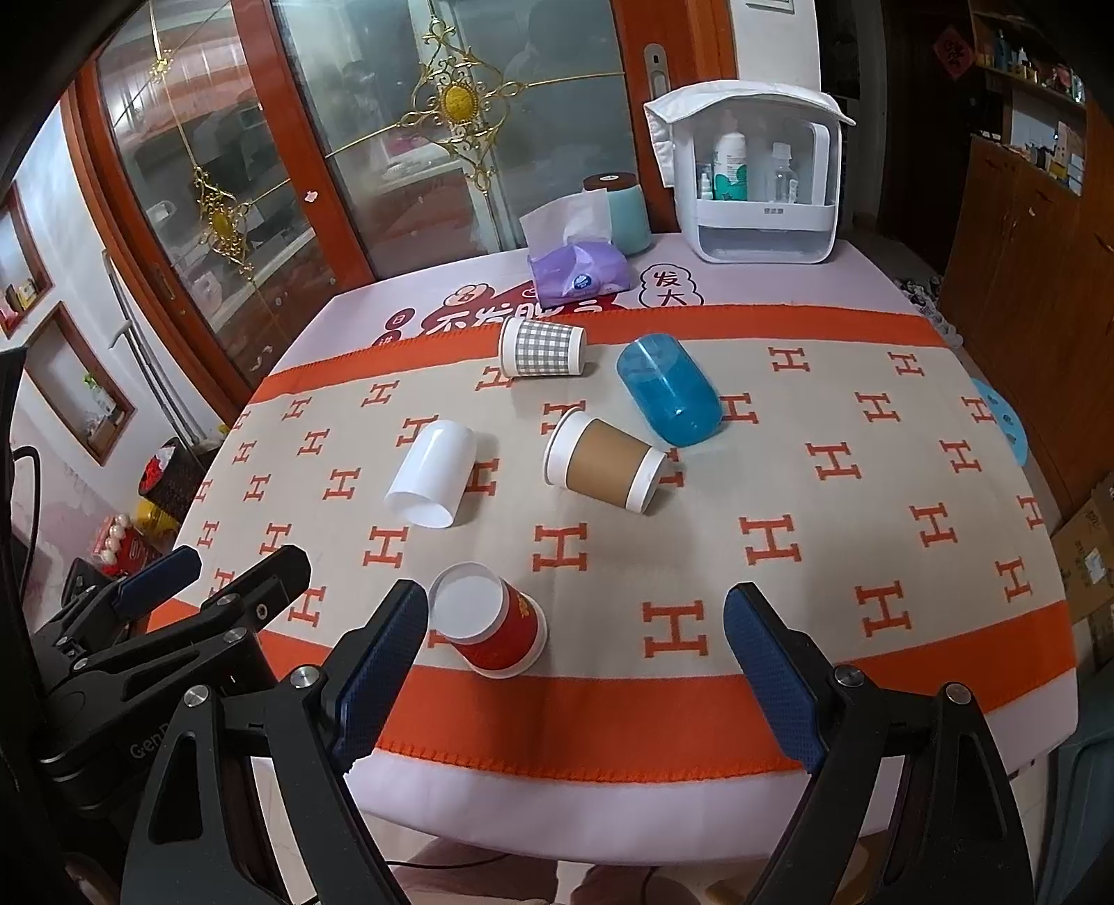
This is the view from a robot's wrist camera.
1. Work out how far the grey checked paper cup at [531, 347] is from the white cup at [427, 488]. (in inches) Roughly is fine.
Around 8 in.
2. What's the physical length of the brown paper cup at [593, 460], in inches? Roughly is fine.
Around 4 in.
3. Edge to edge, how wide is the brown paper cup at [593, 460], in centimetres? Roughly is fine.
Around 6 cm.
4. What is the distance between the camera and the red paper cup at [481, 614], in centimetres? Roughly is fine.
Around 26 cm.
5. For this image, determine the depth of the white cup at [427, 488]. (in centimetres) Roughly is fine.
Around 35 cm.
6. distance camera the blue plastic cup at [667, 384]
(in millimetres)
Around 382 mm.
